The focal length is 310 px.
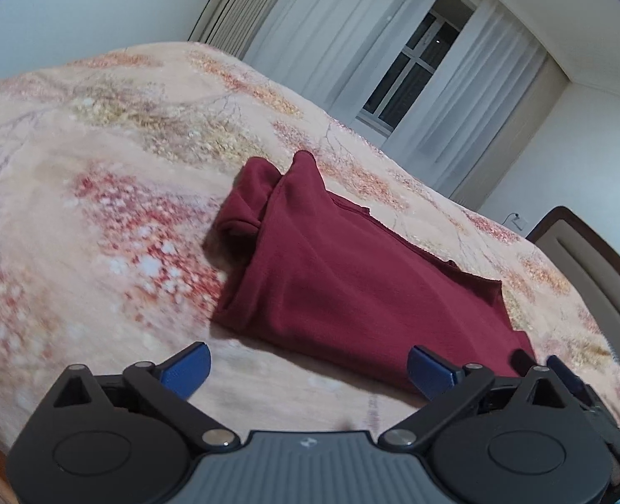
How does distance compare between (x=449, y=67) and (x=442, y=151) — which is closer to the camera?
(x=449, y=67)

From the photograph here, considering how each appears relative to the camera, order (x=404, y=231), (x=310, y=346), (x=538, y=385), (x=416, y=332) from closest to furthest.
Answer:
(x=538, y=385) → (x=310, y=346) → (x=416, y=332) → (x=404, y=231)

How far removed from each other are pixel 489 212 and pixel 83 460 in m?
3.221

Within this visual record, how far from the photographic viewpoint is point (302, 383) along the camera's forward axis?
163 mm

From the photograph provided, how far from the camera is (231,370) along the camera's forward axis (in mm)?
148

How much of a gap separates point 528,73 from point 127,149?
3.437m

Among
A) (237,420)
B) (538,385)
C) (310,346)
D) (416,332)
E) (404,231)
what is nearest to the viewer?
(538,385)

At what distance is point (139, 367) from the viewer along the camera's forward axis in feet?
0.282

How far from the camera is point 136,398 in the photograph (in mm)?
74

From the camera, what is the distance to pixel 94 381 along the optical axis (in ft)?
0.234

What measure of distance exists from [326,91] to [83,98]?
2.524m

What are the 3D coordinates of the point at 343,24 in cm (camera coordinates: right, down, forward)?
(27.8, -194.3, 210.0)

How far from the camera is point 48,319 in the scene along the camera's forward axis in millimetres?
99

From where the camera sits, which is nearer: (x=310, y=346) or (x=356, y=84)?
(x=310, y=346)

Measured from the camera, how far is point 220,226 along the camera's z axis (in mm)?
202

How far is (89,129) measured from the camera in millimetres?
220

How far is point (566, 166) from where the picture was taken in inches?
74.02

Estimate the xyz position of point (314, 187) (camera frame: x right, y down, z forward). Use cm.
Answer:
(0.5, -6.4, 30.3)

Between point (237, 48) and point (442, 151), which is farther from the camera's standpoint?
point (442, 151)

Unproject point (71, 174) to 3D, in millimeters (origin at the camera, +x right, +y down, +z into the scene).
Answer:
(-170, -59, 168)

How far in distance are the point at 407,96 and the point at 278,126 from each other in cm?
310.3

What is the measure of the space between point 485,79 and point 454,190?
3.914 feet

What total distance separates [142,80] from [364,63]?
248.6cm
